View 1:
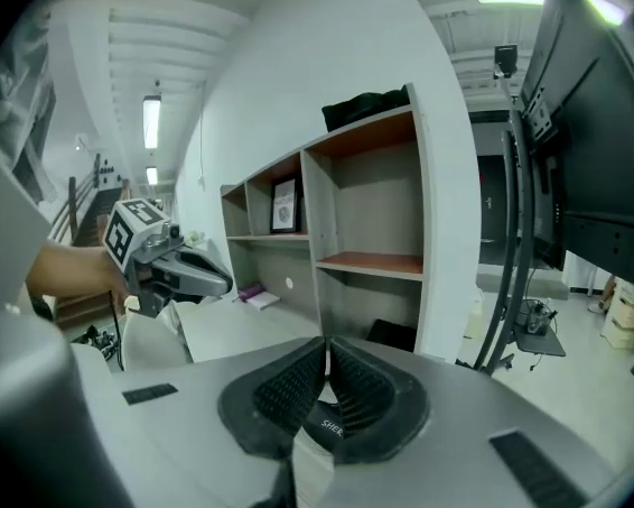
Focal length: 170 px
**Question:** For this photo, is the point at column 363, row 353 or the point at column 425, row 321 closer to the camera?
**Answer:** point at column 363, row 353

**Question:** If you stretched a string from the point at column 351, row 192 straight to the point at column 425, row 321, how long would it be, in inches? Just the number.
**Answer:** 14

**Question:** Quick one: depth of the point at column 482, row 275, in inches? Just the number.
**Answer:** 74

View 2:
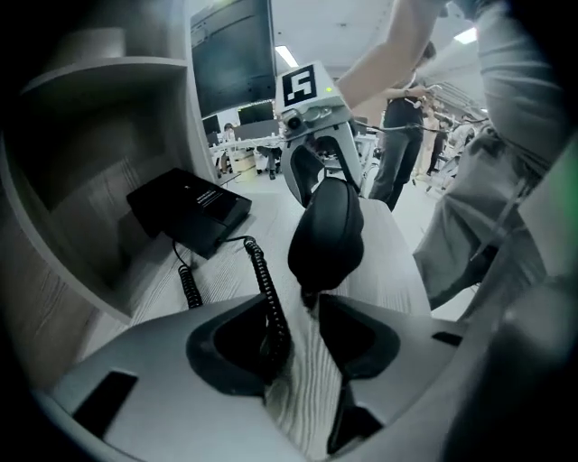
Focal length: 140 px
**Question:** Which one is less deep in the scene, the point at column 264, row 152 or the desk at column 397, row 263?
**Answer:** desk at column 397, row 263

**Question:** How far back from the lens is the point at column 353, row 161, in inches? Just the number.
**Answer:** 6

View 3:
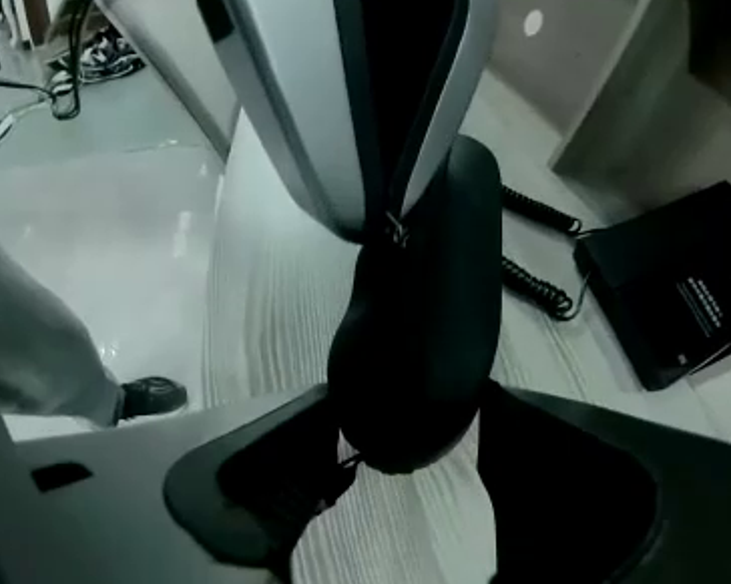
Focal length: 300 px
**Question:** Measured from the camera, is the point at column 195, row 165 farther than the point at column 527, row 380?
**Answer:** Yes

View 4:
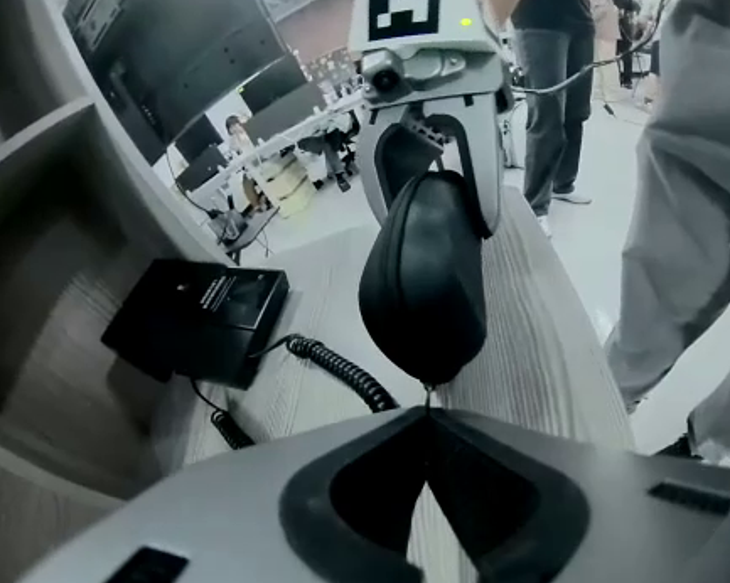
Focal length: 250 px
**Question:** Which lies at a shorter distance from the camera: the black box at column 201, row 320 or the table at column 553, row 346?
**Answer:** table

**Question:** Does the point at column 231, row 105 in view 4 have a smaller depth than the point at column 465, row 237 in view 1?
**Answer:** No

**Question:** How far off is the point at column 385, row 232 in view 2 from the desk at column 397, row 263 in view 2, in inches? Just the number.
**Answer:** 2

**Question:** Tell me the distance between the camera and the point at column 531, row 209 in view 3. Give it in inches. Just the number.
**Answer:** 9

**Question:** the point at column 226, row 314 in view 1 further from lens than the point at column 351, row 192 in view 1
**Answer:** Yes

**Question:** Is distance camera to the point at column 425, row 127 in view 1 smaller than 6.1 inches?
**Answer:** No

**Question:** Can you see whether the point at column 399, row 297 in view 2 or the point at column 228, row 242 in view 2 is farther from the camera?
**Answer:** point at column 228, row 242 in view 2

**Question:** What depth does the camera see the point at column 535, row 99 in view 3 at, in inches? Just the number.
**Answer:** 16

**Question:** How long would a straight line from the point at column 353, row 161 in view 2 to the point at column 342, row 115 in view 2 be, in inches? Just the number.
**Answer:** 3

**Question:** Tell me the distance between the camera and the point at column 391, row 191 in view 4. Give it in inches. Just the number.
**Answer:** 8

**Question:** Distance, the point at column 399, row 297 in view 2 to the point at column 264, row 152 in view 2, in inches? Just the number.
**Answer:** 112

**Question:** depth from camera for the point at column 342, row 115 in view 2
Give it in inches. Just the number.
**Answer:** 6

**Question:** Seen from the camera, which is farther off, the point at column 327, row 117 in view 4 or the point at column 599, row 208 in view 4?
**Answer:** point at column 327, row 117 in view 4

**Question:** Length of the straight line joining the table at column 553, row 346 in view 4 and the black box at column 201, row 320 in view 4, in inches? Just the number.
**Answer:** 11

